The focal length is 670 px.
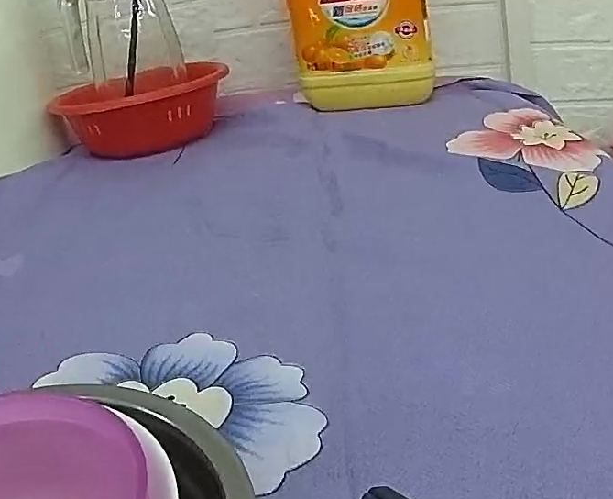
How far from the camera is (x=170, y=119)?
62.6 centimetres

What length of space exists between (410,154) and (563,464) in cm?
34.4

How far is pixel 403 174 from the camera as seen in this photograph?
49.3 centimetres

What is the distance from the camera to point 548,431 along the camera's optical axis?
0.238 m

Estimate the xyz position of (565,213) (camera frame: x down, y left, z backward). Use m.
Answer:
(-0.025, -0.163, -0.406)

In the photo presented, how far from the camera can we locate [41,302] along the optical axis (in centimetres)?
38.2

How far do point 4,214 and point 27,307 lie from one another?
0.199 meters

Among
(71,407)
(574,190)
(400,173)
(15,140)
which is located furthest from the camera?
(15,140)

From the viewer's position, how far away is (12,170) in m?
0.655

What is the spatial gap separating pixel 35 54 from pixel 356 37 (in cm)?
32.9

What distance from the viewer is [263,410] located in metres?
0.269

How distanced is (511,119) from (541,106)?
87 mm

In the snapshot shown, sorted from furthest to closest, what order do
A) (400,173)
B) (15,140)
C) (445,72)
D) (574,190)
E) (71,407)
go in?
(445,72) → (15,140) → (400,173) → (574,190) → (71,407)

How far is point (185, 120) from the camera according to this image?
63.7 centimetres

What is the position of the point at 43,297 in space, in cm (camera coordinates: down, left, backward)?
(2.7, 15.5, -38.5)

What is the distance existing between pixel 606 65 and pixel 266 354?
69.6 cm

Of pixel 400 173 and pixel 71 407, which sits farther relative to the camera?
pixel 400 173

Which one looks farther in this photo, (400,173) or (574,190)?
(400,173)

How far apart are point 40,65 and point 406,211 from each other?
43.9cm

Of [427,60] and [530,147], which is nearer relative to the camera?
[530,147]

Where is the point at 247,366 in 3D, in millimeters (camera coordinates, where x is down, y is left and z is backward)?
(52, 26, -301)

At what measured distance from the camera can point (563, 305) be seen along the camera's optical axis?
1.029ft

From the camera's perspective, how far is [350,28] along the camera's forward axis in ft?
2.164
